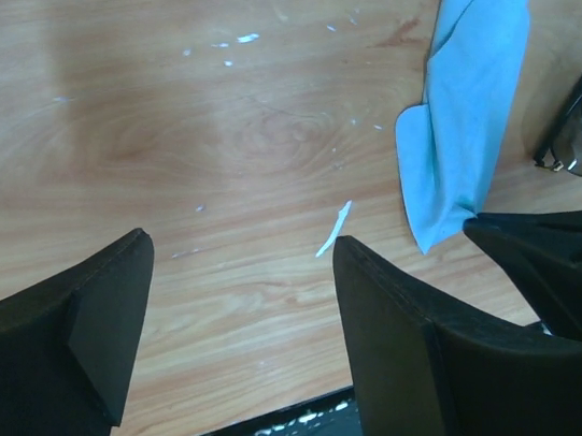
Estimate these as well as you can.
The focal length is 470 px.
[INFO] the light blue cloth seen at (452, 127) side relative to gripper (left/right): right
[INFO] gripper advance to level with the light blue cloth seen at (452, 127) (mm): 91
